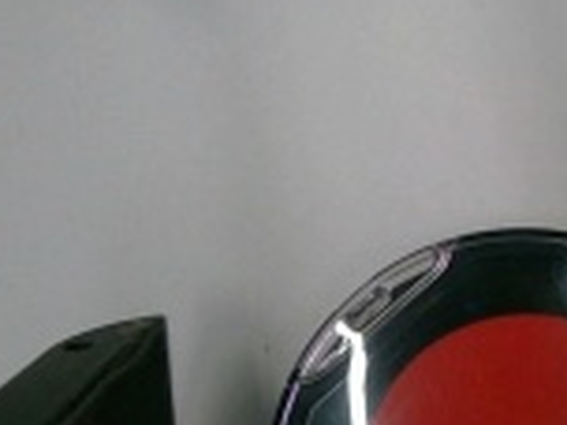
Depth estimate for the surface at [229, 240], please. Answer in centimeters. 11.7cm
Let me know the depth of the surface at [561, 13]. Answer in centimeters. 12.0cm
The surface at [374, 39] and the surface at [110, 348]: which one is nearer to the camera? The surface at [110, 348]
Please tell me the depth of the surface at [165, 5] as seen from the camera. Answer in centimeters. 13.4cm
